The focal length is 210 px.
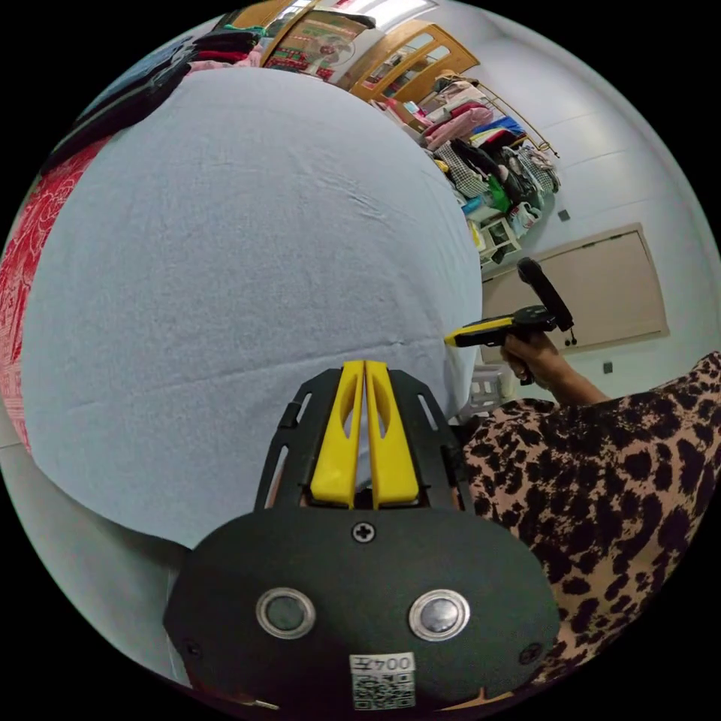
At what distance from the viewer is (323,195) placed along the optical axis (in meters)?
0.254

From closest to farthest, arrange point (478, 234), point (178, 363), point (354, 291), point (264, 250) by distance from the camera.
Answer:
point (178, 363), point (264, 250), point (354, 291), point (478, 234)

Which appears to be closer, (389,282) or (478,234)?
(389,282)

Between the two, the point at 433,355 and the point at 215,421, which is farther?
the point at 433,355

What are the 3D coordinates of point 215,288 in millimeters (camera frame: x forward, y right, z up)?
(161, -141, 73)

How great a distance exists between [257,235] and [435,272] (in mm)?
353

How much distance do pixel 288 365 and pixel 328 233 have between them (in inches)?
7.50

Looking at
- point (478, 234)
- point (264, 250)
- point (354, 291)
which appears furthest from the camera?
point (478, 234)

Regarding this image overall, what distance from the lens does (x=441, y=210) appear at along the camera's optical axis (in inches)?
19.49

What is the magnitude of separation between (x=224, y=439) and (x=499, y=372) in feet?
6.793

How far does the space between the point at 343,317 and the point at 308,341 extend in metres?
0.058

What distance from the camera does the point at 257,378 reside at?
0.588ft

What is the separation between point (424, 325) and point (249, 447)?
1.020 ft

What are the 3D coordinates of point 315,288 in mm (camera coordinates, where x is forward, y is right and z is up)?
(230, -58, 91)

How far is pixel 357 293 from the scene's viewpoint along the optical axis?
0.887 ft

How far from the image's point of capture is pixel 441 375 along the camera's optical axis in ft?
1.183

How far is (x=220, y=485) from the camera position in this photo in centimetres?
13.9

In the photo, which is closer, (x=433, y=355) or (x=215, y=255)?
(x=215, y=255)

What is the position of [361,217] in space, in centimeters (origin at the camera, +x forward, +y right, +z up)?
(30.1, -0.7, 24.9)

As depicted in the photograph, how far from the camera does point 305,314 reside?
0.717ft

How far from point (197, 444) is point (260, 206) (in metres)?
0.261

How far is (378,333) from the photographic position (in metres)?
0.281

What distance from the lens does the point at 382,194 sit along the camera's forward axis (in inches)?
13.62
